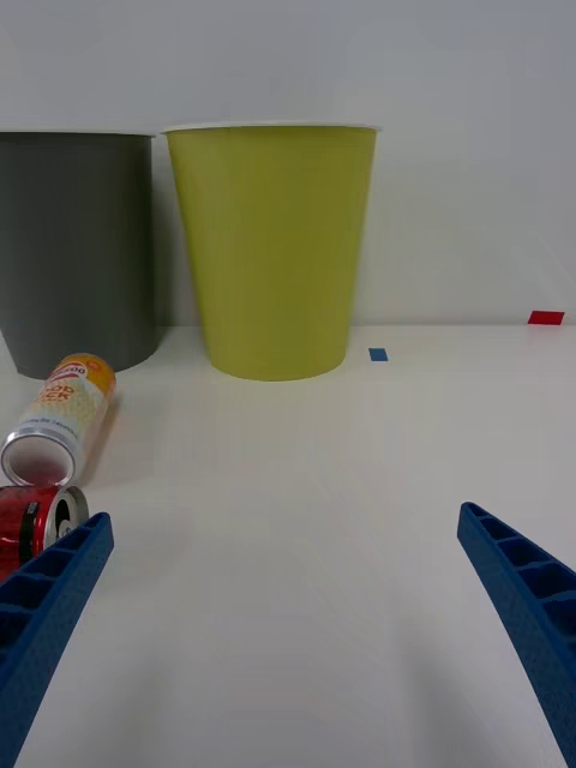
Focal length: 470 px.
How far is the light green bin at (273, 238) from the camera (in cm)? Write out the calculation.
Physical size ≈ 22.5 cm
Edge pixels: (271, 125), (271, 379)
Size in pixels = 379 − 125 = 254 px
Depth = focal length × physical size ÷ size in pixels = 470 × 22.5 ÷ 254 = 41.6 cm
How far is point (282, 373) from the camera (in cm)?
47.2
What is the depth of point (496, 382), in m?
0.47
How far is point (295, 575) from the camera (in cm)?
25.8
